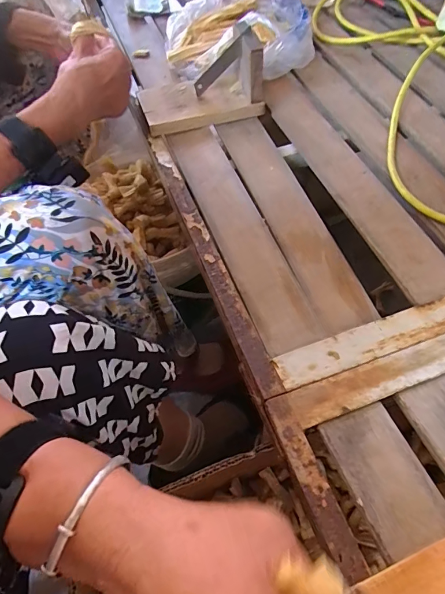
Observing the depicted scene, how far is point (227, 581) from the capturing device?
6.81 inches

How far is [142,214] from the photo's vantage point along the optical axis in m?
0.584

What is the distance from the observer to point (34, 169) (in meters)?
0.410

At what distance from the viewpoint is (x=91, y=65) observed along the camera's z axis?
16.62 inches

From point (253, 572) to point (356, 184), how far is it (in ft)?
1.375

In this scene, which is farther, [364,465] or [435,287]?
[435,287]

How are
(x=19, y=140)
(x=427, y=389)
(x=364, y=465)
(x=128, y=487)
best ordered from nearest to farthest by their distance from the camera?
(x=128, y=487)
(x=364, y=465)
(x=427, y=389)
(x=19, y=140)

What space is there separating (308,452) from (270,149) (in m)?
0.373

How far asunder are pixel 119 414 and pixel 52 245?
6.54 inches

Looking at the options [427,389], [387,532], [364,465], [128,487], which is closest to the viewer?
[128,487]

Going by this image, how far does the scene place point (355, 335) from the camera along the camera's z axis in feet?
1.206

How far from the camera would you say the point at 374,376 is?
34.5cm

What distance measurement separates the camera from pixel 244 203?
45.9 centimetres

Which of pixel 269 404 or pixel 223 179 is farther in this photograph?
pixel 223 179

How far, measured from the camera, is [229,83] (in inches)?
22.36

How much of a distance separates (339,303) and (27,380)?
28.9 centimetres

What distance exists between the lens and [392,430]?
0.320m

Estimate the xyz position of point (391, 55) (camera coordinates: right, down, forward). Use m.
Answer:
(0.269, -0.385, 0.638)

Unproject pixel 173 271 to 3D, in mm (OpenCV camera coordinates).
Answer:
(-71, -37, 577)

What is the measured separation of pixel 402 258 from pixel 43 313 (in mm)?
349

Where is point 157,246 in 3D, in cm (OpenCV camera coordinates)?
(-9.8, -7.6, 60.3)

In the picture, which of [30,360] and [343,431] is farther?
[343,431]

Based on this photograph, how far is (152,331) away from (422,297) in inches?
11.91
